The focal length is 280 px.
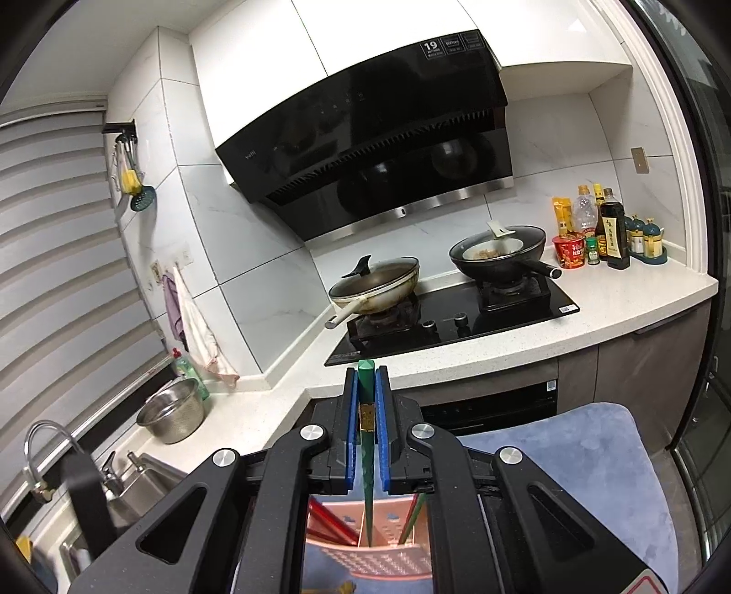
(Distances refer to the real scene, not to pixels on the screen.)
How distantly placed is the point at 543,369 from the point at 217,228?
0.991m

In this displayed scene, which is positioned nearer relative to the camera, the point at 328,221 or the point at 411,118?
the point at 411,118

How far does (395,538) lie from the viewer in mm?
283

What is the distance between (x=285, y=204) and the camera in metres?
1.009

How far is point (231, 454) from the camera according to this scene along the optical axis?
0.064 m

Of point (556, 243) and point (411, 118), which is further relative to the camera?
point (556, 243)

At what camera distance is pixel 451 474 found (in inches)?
2.36

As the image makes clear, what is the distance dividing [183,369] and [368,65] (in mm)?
1157

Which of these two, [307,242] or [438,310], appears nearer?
[438,310]

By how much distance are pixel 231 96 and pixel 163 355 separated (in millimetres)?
1011

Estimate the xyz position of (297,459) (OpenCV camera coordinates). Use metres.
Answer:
(-0.019, 0.040, 0.066)

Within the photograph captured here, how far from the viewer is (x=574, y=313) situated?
0.589 meters

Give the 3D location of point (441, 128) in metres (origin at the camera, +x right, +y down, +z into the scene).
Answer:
(0.227, -0.549, 0.723)

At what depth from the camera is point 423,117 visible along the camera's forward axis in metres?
0.647

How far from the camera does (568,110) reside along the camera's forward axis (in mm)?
720

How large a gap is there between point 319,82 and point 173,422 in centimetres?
106.0

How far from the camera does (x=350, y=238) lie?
46.97 inches
